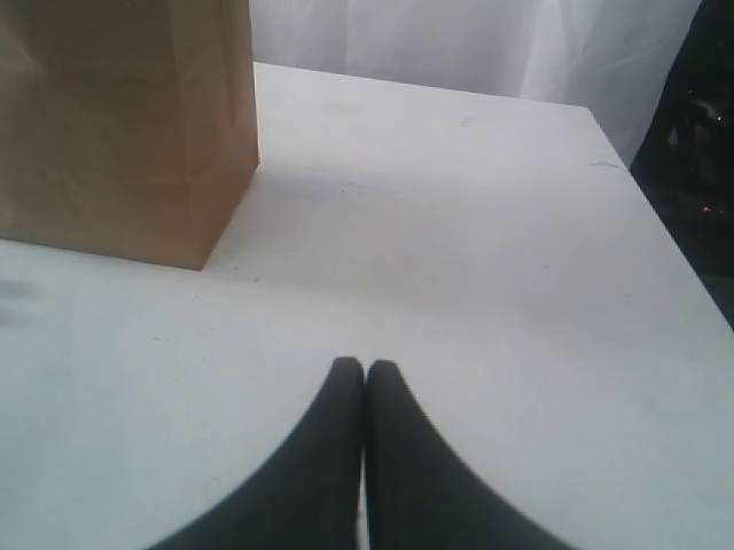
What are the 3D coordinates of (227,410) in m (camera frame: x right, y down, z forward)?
(-0.072, 0.083, 0.293)

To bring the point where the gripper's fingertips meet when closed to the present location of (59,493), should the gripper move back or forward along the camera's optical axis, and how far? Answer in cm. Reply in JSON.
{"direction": "forward", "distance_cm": 13.0}

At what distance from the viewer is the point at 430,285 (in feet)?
1.284

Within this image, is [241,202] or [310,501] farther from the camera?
[241,202]

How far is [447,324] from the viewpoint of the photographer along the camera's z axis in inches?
14.21

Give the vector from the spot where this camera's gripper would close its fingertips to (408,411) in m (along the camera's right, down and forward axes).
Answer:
(0.007, -0.005, -0.027)

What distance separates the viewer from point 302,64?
2.512ft

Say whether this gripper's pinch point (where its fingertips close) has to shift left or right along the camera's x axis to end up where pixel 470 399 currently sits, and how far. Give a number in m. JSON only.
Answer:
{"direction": "right", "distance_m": 0.058}

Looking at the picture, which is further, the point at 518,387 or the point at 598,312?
the point at 598,312

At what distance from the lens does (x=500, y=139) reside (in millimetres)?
601

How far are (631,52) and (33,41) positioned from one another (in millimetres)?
696

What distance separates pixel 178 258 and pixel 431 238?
0.187 m

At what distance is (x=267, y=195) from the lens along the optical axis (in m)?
0.467

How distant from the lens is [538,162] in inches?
22.28

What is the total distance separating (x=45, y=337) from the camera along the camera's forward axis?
0.322 meters

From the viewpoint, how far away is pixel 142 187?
346 millimetres

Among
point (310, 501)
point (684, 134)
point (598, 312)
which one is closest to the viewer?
point (310, 501)

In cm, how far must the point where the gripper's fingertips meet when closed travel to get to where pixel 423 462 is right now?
4.3

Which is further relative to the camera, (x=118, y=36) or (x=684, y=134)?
(x=684, y=134)

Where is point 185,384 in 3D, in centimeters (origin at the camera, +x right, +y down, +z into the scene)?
(-9.7, 7.2, 30.4)

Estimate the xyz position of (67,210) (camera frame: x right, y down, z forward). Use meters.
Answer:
(-0.190, -0.025, 0.360)

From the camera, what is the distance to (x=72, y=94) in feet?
1.018

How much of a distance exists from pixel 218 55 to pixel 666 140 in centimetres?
211.5

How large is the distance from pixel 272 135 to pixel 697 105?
1.915m

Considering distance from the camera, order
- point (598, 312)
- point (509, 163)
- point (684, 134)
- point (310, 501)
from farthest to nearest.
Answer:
point (684, 134) > point (509, 163) > point (598, 312) > point (310, 501)

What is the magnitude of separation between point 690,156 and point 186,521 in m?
2.249
